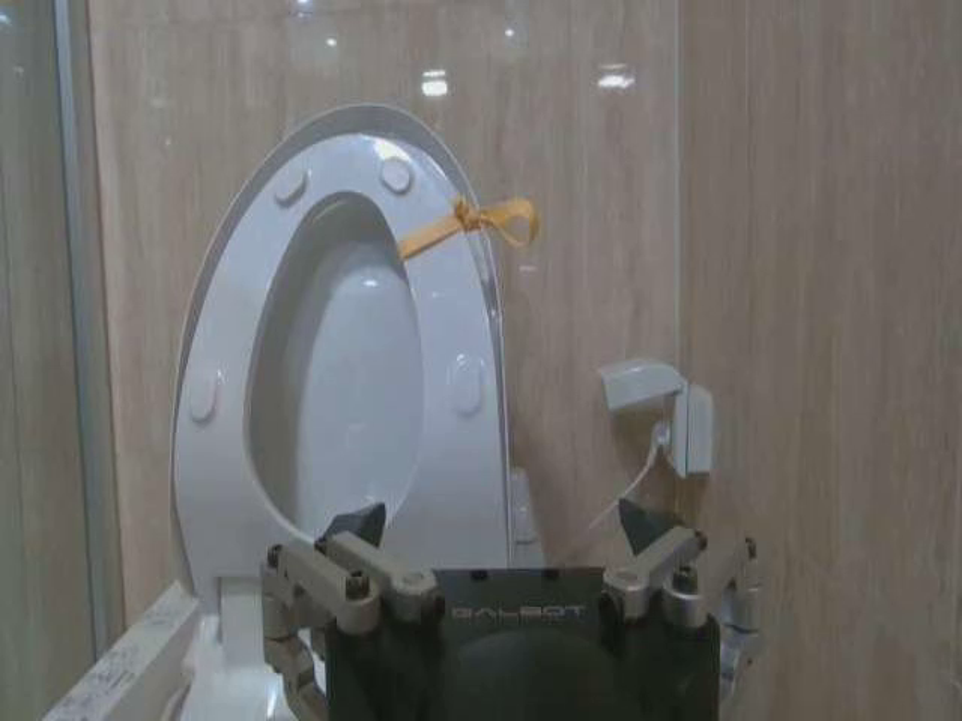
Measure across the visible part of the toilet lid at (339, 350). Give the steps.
True span ≈ 37.3 cm
Endpoints: (180, 360), (500, 341)
Span in the image = sqrt((500 - 180)^2 + (360 - 341)^2) = 321 px
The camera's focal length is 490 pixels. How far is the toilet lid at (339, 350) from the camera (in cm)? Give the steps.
Distance from the camera = focal length * true span / span in the image = 490 * 37.3 / 321 = 56.9 cm
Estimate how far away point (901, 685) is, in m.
0.333
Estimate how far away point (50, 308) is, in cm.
80.2
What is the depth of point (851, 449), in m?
0.387
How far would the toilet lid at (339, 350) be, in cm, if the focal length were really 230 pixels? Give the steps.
Distance from the camera = focal length * true span / span in the image = 230 * 37.3 / 321 = 26.7 cm
